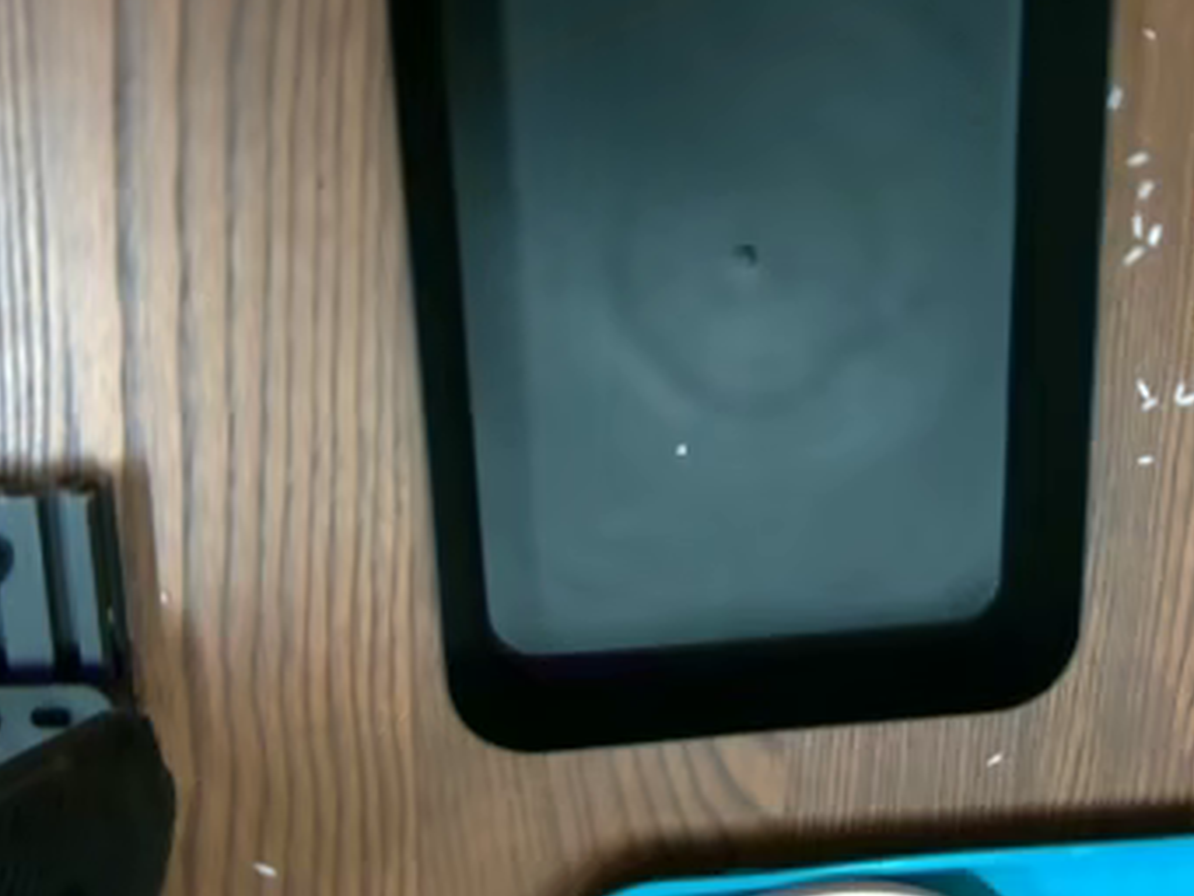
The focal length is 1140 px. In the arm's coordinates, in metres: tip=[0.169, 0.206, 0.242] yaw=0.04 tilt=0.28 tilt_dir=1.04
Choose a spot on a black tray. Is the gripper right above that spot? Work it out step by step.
Black tray: pixel (751, 236)
Spot straight below the gripper: (587, 303)
Gap right in the picture ≈ 0.048 m
Gap up in the picture ≈ 0.020 m
Picture right, in the arm's axes = (cos(yaw), sin(yaw)) = (cos(0.04), sin(0.04)) = (0.999, 0.040)
Picture up, in the arm's axes = (-sin(yaw), cos(yaw)) = (-0.040, 0.999)
Move = gap right × picture right + gap up × picture up = 0.048 × (0.999, 0.040) + 0.020 × (-0.040, 0.999) = (0.047, 0.022) m
Target = tip + move = (0.169, 0.206) + (0.047, 0.022) = (0.216, 0.228) m
Length of the move = √(0.047² + 0.022²) = 0.052 m
Lined up (within 0.02 m)? 0.052 ≥ 0.02, so no
